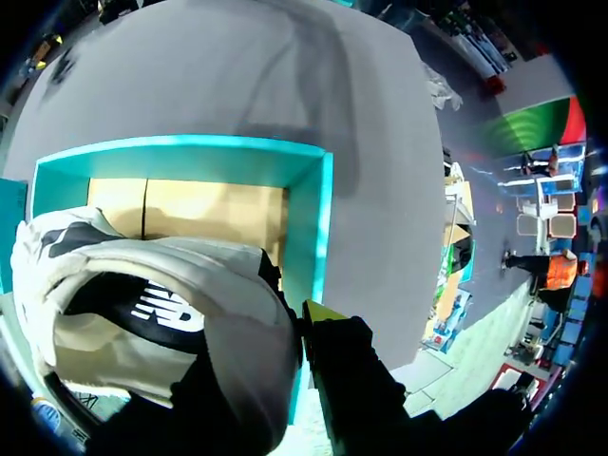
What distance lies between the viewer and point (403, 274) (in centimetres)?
32.8

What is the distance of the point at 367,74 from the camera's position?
310 mm

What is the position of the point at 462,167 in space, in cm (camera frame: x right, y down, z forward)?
(153.7, -55.8, 133.7)

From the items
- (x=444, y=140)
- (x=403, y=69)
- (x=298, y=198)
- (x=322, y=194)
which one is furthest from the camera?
(x=444, y=140)

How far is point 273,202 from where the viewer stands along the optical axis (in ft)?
0.881

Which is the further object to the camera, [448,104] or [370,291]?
[448,104]

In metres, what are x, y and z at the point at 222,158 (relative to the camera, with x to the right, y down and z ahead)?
(-0.063, -0.059, 0.156)

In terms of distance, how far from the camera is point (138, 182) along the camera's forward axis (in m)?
0.226

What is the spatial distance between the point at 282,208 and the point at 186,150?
0.513 ft

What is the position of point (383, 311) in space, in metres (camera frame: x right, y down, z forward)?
(0.157, 0.152, 0.320)

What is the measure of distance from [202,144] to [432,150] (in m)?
0.442

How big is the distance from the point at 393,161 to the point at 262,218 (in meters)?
0.252

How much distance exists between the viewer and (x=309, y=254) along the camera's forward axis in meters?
0.163

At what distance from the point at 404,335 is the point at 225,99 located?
55.6 centimetres

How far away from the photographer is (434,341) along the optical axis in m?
1.011

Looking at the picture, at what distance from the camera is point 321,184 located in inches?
5.75

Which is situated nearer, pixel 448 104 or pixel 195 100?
pixel 195 100

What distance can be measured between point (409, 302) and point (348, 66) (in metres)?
0.493

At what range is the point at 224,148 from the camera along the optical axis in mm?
136

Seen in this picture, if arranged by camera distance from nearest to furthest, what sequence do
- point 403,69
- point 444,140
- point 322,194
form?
point 322,194 → point 403,69 → point 444,140

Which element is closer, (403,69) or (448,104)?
(403,69)

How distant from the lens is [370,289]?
31.3 centimetres

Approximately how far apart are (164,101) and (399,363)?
2.319 feet
